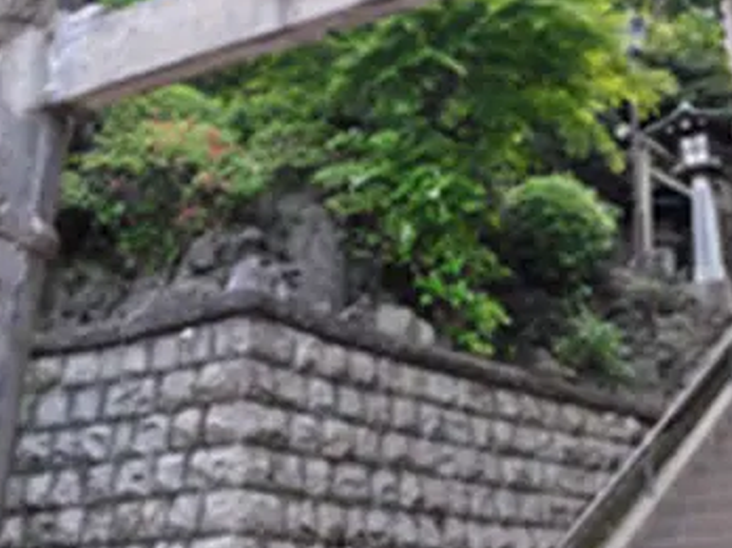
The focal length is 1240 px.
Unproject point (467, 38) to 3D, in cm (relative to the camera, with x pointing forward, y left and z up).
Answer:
(1011, -83, 194)

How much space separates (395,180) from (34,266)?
5.45 meters

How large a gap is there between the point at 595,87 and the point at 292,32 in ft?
20.1

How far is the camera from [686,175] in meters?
18.8

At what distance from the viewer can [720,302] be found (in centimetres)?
1509

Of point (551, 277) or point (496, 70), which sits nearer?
point (496, 70)

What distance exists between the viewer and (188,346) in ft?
25.2

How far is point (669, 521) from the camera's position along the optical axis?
24.6 feet

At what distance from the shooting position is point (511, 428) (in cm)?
896

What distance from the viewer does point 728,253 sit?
60.0ft

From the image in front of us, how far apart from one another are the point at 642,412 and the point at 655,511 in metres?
2.87

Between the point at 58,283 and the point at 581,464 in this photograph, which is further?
the point at 58,283

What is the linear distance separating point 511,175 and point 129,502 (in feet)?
20.2

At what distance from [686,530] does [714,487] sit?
0.51 metres

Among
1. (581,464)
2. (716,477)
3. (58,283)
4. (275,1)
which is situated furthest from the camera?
(58,283)

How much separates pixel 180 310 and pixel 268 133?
3674mm

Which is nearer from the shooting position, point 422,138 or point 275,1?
point 275,1

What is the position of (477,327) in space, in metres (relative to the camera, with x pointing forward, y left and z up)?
(11.02, -0.99, -0.47)

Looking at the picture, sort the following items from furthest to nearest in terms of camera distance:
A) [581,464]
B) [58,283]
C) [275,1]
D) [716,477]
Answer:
[58,283], [581,464], [716,477], [275,1]

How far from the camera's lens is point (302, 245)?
10728 mm

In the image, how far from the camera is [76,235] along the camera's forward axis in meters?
11.6

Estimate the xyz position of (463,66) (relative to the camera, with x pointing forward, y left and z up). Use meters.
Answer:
(10.11, -0.79, 1.71)

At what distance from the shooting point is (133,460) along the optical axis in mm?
7724
